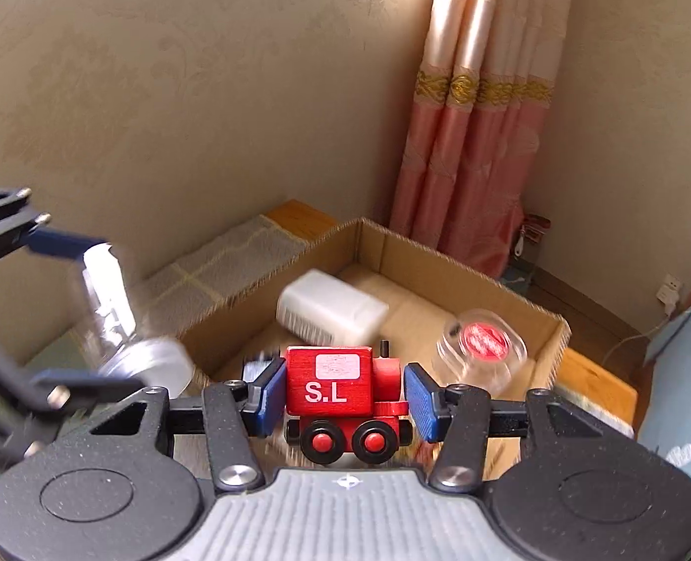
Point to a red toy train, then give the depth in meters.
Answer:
[343,392], 0.127 meters

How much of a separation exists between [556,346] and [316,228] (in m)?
0.342

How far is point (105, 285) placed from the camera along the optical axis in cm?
16.4

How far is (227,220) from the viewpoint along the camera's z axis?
48.9 cm

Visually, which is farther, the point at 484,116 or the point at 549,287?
the point at 549,287

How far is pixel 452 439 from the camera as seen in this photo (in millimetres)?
71

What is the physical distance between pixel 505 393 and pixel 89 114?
18.96 inches

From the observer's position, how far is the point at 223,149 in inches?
16.65

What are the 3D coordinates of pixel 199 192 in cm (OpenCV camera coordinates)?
(-18.3, -11.0, 42.9)

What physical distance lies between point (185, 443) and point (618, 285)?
4.600 feet

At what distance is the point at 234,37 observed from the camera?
0.341m

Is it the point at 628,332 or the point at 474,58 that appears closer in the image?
the point at 474,58

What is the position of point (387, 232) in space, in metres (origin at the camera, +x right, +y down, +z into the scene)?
(0.044, -0.051, 0.391)

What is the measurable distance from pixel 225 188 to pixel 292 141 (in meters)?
0.127

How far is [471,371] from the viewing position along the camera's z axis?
0.995ft

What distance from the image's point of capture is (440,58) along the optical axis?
20.84 inches

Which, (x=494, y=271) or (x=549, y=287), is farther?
(x=549, y=287)

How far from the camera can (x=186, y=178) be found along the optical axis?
401mm

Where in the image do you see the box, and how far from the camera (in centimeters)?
(459,271), 35.9 centimeters

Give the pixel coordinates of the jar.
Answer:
(113, 320)
